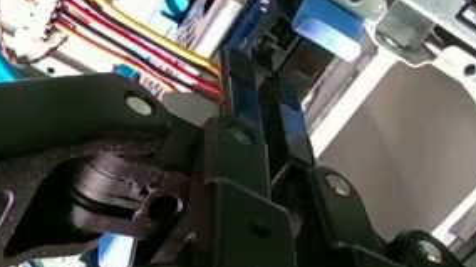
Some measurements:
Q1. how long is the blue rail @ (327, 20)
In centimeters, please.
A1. 1.7

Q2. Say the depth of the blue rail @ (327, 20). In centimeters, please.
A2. 15.3

